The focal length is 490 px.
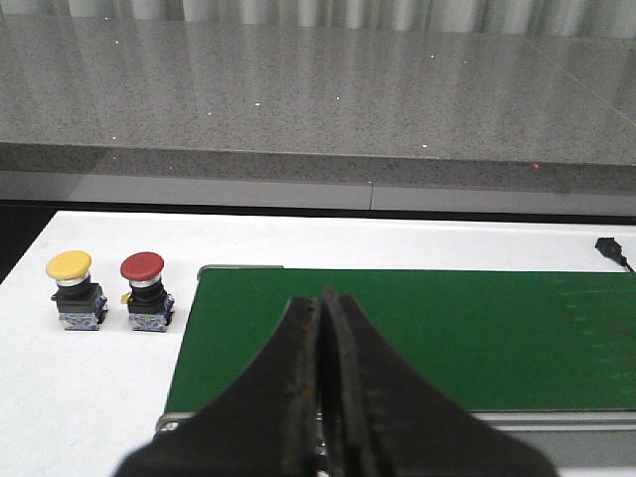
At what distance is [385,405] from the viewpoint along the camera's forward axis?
0.069 meters

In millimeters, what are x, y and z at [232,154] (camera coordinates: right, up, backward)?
(-108, 77, -604)

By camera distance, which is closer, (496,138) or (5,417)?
(5,417)

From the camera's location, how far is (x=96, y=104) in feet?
2.322

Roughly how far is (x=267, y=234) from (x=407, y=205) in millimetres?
190

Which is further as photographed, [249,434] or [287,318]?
[287,318]

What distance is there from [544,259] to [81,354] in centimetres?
51.7

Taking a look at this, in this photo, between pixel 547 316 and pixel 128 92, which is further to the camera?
pixel 128 92

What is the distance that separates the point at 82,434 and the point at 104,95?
513 mm

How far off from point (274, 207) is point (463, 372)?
35.2cm

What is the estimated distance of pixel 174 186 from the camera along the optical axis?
25.06 inches

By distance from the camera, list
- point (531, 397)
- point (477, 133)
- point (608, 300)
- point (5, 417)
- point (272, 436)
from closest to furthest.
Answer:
1. point (272, 436)
2. point (531, 397)
3. point (5, 417)
4. point (608, 300)
5. point (477, 133)

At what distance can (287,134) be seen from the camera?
0.643m

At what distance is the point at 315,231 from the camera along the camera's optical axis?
632 millimetres

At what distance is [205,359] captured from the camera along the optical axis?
1.232 feet

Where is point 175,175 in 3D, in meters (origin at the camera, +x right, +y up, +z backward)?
(-0.184, 0.053, -0.625)

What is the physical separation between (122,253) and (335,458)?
540 millimetres

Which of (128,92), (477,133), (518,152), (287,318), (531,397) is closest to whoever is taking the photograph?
(287,318)

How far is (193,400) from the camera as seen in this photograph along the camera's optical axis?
34.5 centimetres

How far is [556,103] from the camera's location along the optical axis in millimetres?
762

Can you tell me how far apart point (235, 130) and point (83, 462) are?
16.30 inches

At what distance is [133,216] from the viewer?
25.53 inches

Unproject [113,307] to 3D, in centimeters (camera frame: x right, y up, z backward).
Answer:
(-21.3, -9.5, -51.0)
